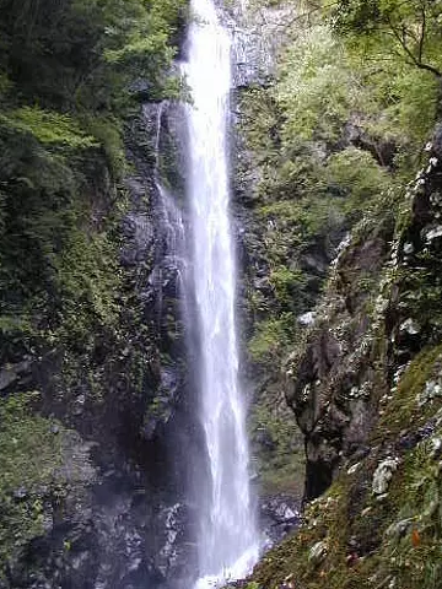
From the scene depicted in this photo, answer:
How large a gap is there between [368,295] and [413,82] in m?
3.24

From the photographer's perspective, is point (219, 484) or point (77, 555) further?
point (219, 484)

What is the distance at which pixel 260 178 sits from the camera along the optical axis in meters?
16.4

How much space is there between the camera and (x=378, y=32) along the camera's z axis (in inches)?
283

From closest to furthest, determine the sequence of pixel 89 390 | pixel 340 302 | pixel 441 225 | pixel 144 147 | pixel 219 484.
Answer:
pixel 441 225
pixel 340 302
pixel 89 390
pixel 219 484
pixel 144 147

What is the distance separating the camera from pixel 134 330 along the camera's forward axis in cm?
1185

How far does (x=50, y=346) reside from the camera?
31.9 feet

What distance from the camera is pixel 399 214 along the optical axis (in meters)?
5.51

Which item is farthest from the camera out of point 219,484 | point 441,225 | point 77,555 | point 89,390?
point 219,484

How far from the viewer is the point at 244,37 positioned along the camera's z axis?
1855 cm

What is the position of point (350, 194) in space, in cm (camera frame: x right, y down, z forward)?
(307, -236, 1423)

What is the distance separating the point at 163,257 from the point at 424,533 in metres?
11.3

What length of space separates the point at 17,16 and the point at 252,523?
10.3 m

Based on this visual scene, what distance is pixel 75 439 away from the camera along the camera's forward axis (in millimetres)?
9541

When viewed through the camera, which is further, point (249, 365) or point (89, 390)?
point (249, 365)

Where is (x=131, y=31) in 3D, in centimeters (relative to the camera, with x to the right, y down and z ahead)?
(-161, -475, 1108)

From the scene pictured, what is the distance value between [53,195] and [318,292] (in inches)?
293

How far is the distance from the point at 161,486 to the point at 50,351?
11.8 ft

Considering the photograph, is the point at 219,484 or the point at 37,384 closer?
the point at 37,384

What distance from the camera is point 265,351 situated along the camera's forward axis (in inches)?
560

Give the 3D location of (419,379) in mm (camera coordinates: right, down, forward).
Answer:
(1128, 486, 3348)

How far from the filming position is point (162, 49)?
11.5 metres

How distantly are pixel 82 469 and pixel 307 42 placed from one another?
1208 cm
